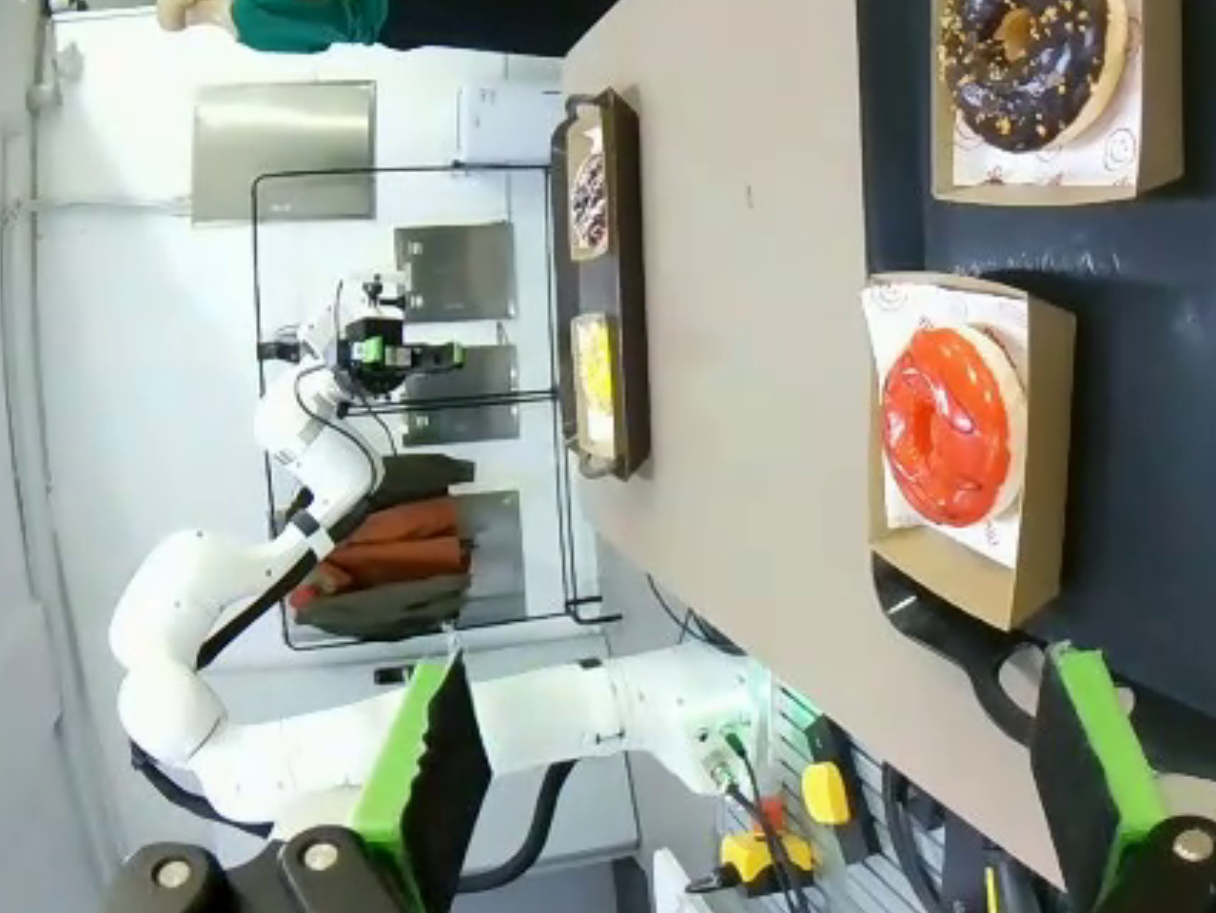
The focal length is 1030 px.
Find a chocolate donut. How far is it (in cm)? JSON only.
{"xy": [1031, 24], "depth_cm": 38.1}
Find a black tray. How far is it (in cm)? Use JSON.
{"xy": [1197, 283], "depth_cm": 35.6}
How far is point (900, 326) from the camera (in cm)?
49.2
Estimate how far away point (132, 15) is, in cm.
391.4
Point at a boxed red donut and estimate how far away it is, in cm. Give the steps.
Location: (969, 355)
Edge pixels: (967, 278), (967, 611)
Size in pixels = 611 - 278 = 333 px
Real size ~ 15.4 cm
Distance from the camera = focal length * real size / size in pixels = 1030 * 15.4 / 333 = 47.6 cm
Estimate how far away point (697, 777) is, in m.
1.149
